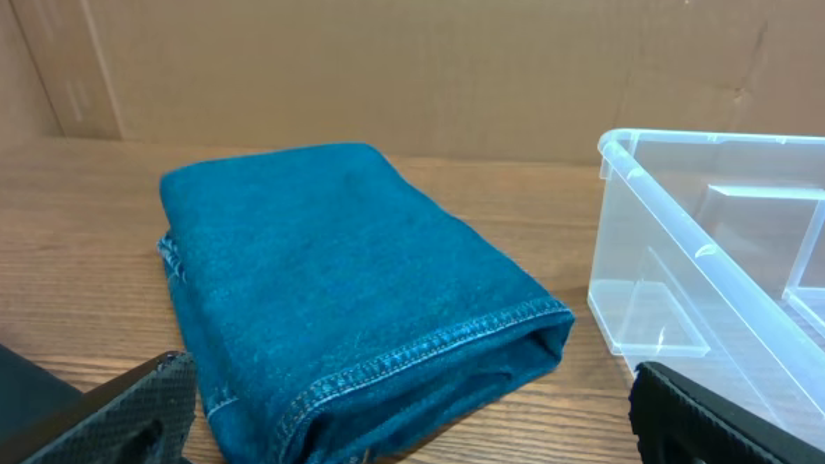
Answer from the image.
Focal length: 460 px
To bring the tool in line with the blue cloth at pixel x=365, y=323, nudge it left.
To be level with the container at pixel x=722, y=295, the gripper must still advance 8.1 cm.
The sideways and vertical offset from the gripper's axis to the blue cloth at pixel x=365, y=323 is 2.5 cm to the left and 8.9 cm down.
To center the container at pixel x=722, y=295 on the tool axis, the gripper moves 12.8 cm to the right and 3.8 cm down.
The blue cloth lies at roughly 24.7 cm from the camera.
